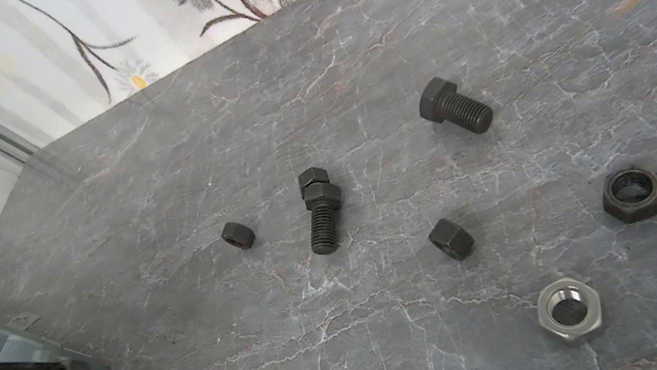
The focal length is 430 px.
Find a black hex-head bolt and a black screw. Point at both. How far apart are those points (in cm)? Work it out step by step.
Black hex-head bolt: pixel (444, 104), depth ≈ 25.5 cm
Black screw: pixel (322, 196), depth ≈ 27.0 cm
Gap across the image ≈ 8.8 cm
Depth gap = 27.0 - 25.5 = 1.5 cm
Total distance = √(gap across the image² + depth gap²) = √(8.8² + 1.5²) = 8.9 cm
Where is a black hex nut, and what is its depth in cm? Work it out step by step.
Location: (632, 194)
Edge pixels: (632, 166), (632, 222)
Size in pixels = 222 - 166 = 56 px
Actual size ≈ 2.4 cm
Depth = focal length × actual size / size in pixels = 430 × 2.4 / 56 = 18.4 cm
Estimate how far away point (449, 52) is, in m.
0.29
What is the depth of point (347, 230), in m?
0.28
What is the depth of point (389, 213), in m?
0.26
